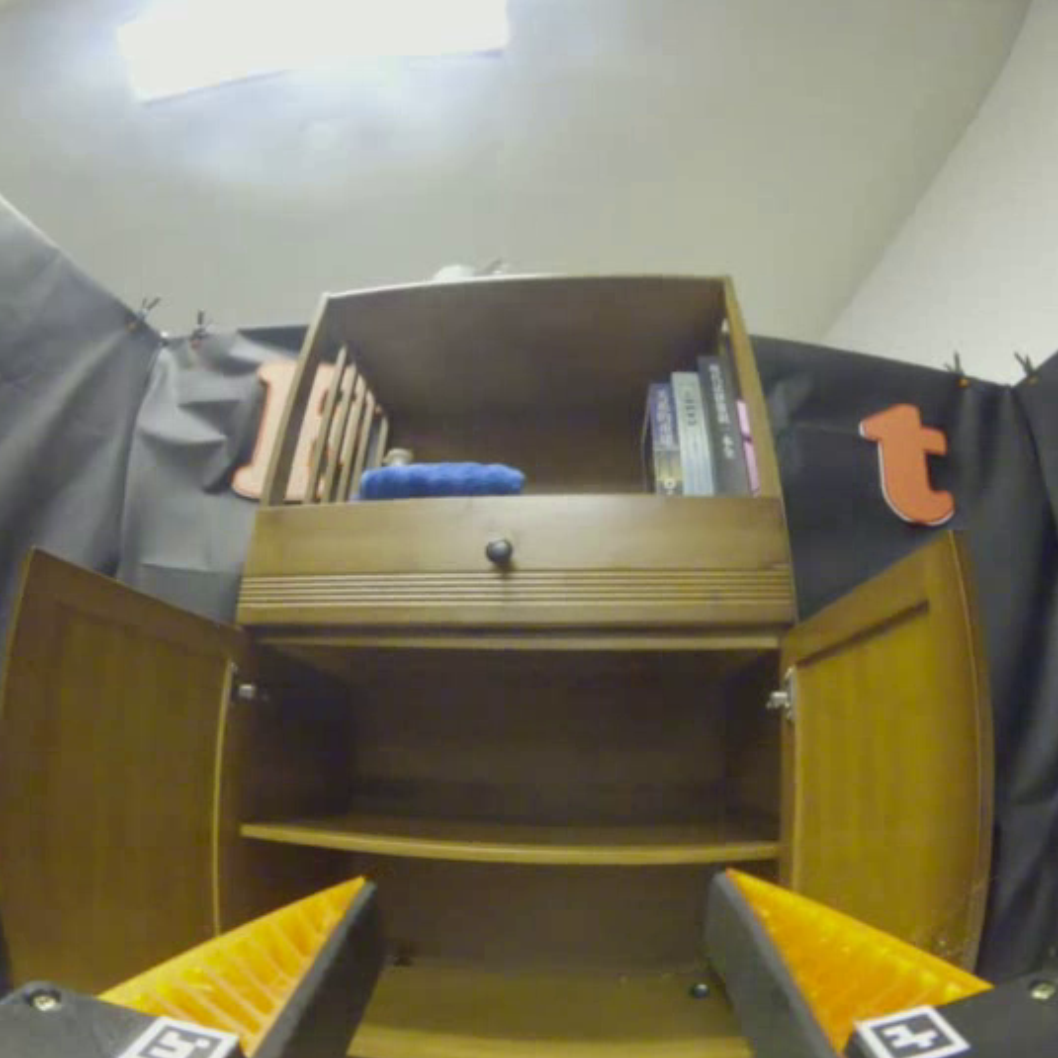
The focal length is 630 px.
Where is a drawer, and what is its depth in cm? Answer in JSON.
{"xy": [671, 562], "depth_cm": 57.3}
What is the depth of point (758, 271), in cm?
206.1
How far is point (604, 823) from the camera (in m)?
0.824
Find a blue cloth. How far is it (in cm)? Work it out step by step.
Location: (443, 477)
Edges: (360, 483), (522, 477)
Span in the image = √((522 − 360)² + (483 − 477)²) = 162 px
Real span ≈ 17.5 cm
Depth = focal length × real span ÷ span in the image = 630 × 17.5 ÷ 162 = 68.1 cm
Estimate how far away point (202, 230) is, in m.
1.593
